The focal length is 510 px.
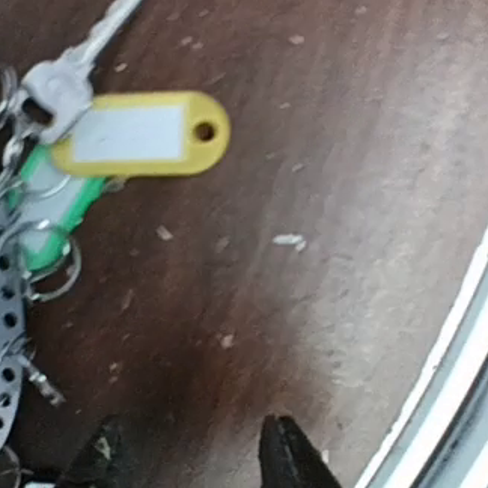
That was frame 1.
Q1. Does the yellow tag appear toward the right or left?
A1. Left.

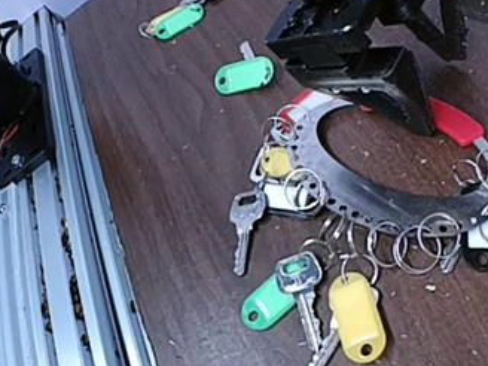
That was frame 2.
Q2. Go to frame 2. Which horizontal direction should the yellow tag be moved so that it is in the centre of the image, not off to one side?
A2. Left.

